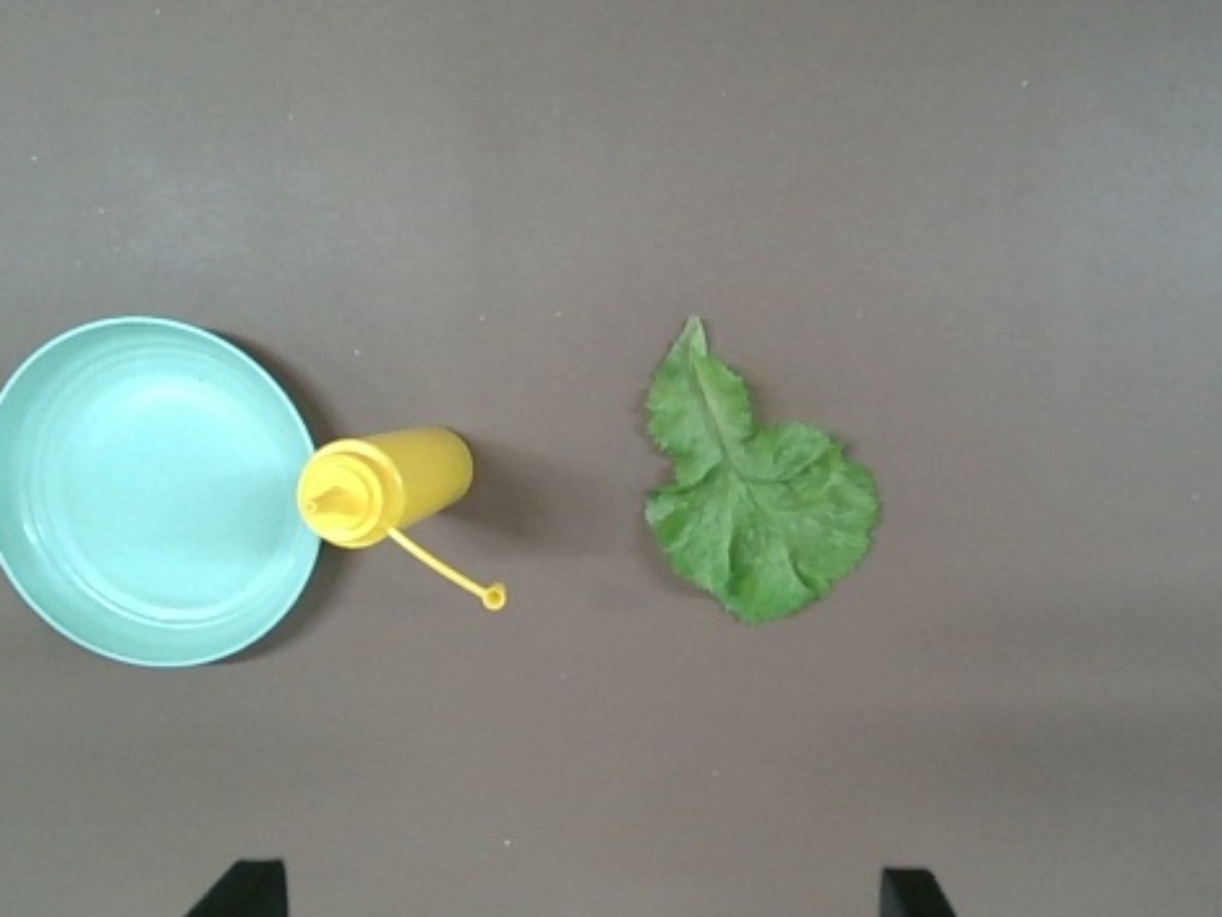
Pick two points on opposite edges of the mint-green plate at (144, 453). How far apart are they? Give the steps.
Actual size ≈ 19.6 cm
Opposite edges: (148, 320), (148, 664)
Size in pixels = 664 - 320 = 344 px
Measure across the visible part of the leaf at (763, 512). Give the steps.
Actual size ≈ 14.3 cm
Opposite edges: (648, 410), (837, 578)
Size in pixels = √((837 - 648)² + (578 - 410)²) = 253 px
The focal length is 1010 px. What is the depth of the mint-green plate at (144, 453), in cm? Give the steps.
Distance = focal length × actual size / size in pixels = 1010 × 19.6 / 344 = 57.5 cm
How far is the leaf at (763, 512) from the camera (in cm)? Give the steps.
Distance = focal length × actual size / size in pixels = 1010 × 14.3 / 253 = 57.1 cm
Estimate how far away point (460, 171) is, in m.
0.553
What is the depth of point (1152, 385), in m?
0.552
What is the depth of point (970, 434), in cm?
56.2
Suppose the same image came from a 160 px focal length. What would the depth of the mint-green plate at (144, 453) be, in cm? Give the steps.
Distance = focal length × actual size / size in pixels = 160 × 19.6 / 344 = 9.1 cm
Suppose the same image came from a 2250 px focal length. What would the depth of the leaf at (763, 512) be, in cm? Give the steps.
Distance = focal length × actual size / size in pixels = 2250 × 14.3 / 253 = 127.2 cm
